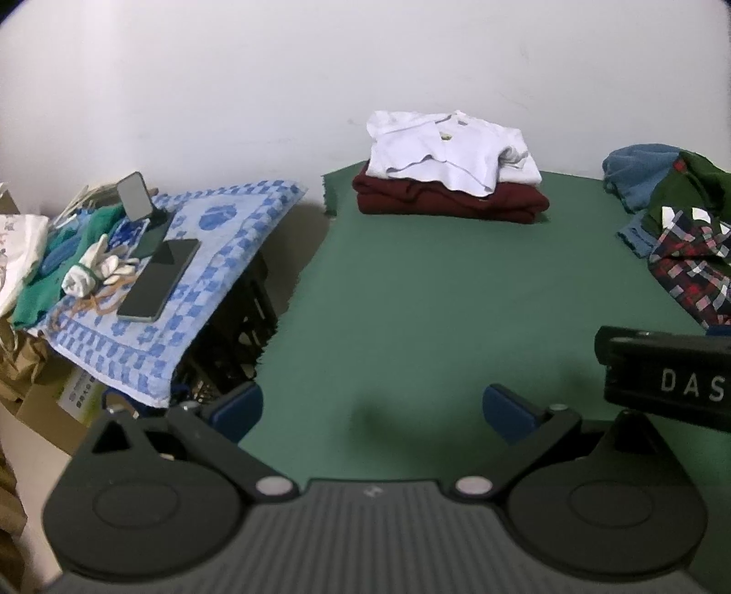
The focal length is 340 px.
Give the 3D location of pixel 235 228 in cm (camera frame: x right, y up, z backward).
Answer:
(-21.3, 12.1, -48.8)

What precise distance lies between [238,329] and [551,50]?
766 millimetres

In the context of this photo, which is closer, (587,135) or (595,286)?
(595,286)

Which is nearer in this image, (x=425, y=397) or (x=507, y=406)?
(x=507, y=406)

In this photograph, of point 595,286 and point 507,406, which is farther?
point 595,286

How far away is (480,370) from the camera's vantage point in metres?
0.283

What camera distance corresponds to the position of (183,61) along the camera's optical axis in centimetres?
46.6

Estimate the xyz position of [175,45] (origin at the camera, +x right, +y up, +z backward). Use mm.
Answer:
(-394, 518, -438)

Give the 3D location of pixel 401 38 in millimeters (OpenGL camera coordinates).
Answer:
(46, 439, -430)

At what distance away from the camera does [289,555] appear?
42 millimetres

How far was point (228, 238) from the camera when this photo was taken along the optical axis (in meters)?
0.471

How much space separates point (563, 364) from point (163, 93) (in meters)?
0.836

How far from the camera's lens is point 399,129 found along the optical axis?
0.442 meters

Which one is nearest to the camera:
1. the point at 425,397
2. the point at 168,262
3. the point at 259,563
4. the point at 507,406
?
the point at 259,563

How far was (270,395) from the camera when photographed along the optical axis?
0.280 m

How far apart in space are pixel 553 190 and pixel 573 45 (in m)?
0.276

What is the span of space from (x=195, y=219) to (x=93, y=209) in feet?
1.367

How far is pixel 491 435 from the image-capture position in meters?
0.242

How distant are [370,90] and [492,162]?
0.906 ft

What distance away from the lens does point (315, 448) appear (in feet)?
0.805

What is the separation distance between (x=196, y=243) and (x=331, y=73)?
369 mm

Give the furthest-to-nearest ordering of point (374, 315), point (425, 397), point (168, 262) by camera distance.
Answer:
1. point (168, 262)
2. point (374, 315)
3. point (425, 397)

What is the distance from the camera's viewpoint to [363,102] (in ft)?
1.718
